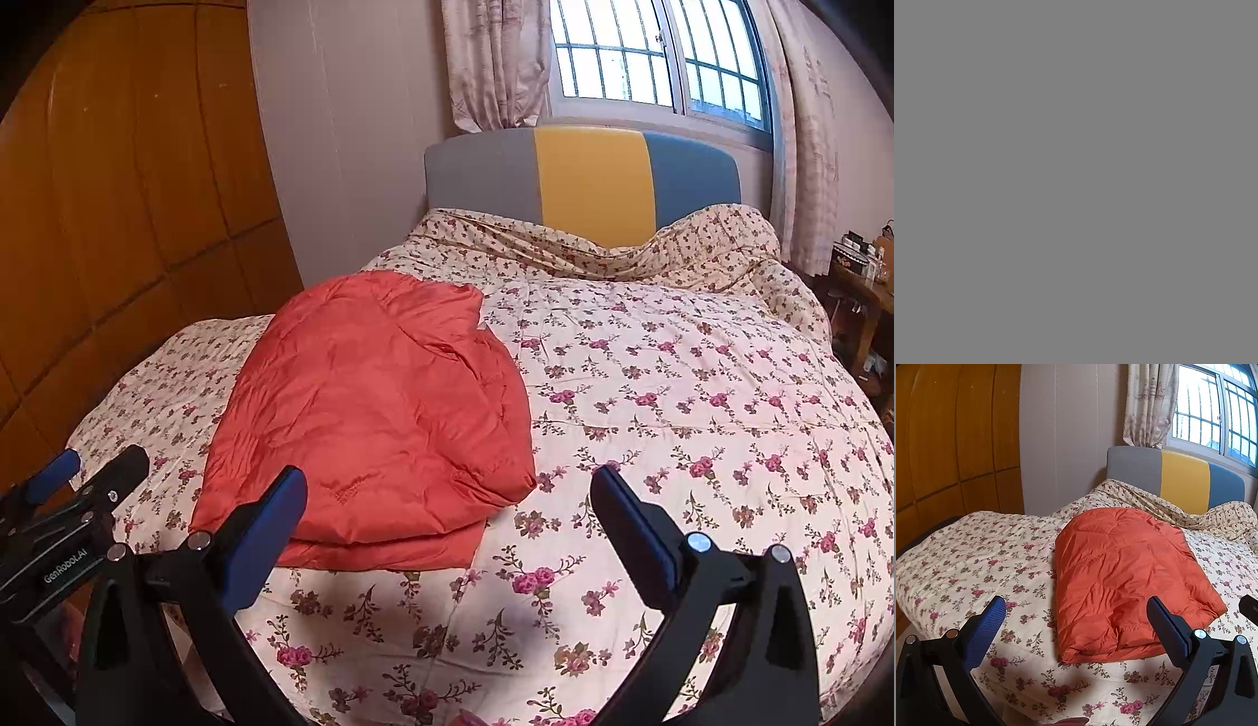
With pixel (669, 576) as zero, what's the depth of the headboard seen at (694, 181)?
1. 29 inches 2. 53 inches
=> 1. 29 inches
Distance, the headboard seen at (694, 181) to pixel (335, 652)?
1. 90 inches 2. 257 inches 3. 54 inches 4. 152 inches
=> 3. 54 inches
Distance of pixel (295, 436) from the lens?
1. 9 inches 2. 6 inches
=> 1. 9 inches
